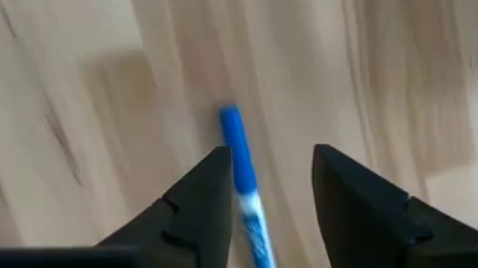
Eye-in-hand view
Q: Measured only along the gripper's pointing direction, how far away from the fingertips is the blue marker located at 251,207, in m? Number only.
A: 0.084
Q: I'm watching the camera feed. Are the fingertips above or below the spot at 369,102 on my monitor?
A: below
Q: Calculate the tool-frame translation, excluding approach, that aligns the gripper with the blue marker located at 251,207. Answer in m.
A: left: 0.004, down: 0.077
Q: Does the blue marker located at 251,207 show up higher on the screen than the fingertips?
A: no
